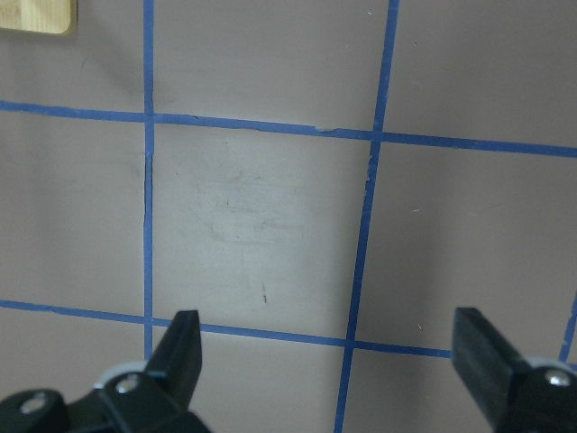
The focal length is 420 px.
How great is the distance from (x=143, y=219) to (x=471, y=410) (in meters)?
0.440

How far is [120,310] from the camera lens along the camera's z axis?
0.499 m

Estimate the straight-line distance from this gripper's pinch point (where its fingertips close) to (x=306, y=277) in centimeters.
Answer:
31.4

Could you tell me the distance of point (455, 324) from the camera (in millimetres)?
143

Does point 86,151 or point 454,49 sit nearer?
point 454,49

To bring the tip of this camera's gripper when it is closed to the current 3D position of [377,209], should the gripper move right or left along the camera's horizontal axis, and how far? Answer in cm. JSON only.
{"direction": "right", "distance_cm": 7.5}

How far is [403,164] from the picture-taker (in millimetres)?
435

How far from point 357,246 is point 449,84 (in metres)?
0.188

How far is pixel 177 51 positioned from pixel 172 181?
0.133m

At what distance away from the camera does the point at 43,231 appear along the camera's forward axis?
0.482 metres

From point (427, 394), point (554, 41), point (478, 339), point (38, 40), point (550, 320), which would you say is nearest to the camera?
point (478, 339)

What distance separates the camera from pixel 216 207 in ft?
1.511

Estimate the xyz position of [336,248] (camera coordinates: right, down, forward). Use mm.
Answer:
(45, 37, 462)

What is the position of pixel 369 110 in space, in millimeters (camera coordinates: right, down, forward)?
(74, -105, 425)

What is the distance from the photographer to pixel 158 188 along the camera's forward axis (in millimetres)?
460

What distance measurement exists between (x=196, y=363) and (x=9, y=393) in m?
0.554

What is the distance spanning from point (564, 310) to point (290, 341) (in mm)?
305

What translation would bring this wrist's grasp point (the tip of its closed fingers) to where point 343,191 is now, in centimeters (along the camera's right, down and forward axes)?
(3.9, -6.3, 28.7)

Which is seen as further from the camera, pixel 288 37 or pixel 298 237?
pixel 298 237

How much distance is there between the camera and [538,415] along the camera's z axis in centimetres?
8.3

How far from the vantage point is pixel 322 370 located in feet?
1.634

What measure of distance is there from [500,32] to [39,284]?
1.867 ft

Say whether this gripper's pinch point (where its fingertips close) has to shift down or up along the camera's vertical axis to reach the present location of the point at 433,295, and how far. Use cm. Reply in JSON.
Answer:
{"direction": "down", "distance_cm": 5.0}

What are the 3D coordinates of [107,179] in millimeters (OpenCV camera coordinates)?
(-206, -39, 462)

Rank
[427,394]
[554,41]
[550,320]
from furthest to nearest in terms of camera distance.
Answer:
1. [427,394]
2. [550,320]
3. [554,41]

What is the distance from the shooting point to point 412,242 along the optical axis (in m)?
0.454
